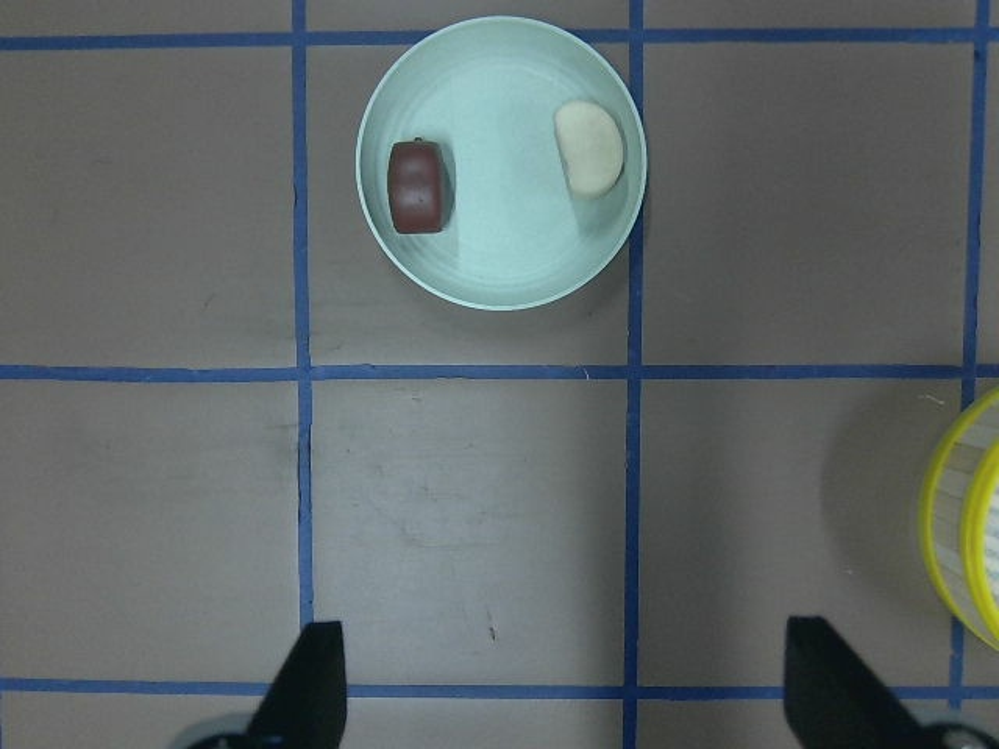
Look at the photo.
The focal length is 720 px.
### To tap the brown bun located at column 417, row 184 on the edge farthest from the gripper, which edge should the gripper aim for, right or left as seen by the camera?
left

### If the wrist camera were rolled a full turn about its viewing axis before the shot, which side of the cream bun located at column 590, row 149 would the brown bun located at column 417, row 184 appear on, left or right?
left

